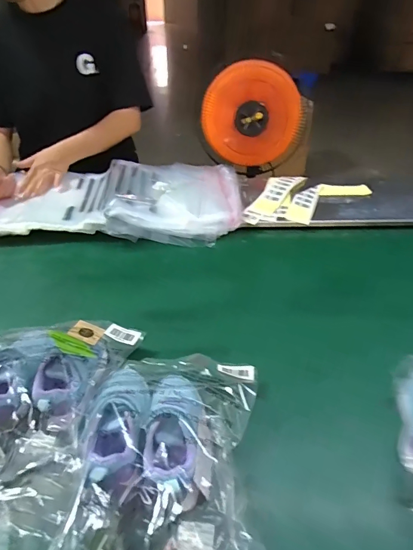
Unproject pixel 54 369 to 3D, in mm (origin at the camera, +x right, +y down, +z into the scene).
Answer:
(-202, 126, 524)

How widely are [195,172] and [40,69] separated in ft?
1.716

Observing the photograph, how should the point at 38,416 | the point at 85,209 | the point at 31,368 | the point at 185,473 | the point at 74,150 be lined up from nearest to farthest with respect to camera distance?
1. the point at 185,473
2. the point at 38,416
3. the point at 31,368
4. the point at 85,209
5. the point at 74,150

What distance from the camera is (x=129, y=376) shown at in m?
0.527

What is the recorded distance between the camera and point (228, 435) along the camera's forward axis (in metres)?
0.467

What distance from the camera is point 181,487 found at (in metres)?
0.394

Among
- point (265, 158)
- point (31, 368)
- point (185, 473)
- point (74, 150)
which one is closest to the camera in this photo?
point (185, 473)

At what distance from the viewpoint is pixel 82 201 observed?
0.944 m

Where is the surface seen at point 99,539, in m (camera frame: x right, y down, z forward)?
(-0.099, 0.246, 0.365)

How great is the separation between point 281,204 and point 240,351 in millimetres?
443

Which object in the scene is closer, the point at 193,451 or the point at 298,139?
the point at 193,451

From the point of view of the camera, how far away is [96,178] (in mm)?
1048

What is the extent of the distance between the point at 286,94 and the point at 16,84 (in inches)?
28.98

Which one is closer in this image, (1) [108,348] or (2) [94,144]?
(1) [108,348]

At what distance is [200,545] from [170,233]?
23.17 inches

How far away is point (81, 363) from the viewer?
0.507m

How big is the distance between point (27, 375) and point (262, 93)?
915mm

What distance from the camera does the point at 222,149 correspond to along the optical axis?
1.142 meters

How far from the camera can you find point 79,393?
0.503m

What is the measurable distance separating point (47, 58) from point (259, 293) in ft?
2.936

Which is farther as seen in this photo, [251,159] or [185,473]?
[251,159]

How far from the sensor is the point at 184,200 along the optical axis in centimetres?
89.7

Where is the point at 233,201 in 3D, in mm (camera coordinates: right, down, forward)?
(63, -170, 913)
